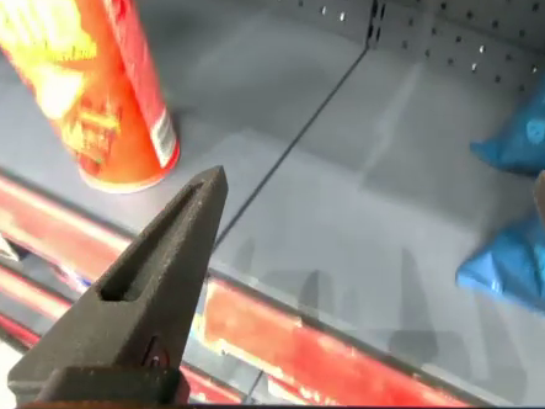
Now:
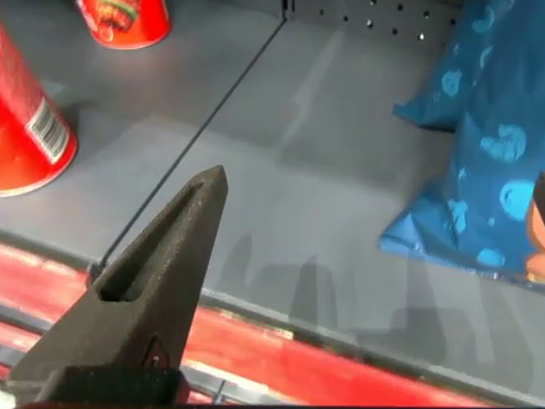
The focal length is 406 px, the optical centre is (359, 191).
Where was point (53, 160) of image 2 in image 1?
[163, 162]
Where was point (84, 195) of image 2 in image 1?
hidden
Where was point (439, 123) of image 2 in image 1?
[520, 167]
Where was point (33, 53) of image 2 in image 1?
hidden
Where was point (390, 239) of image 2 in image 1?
[469, 275]
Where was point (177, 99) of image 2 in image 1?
[269, 115]
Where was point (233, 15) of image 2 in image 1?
[320, 39]
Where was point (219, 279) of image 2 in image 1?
[307, 293]
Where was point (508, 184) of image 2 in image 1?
out of view
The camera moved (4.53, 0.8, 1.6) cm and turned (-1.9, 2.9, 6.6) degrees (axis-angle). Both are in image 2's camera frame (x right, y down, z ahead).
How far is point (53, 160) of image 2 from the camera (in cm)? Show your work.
Same point in image 1: (163, 162)
Lens distortion: too large to triangulate
Estimated depth ~ 26.2 cm
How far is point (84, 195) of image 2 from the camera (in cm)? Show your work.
Same point in image 1: hidden, so can't triangulate
Estimated depth ~ 26.7 cm
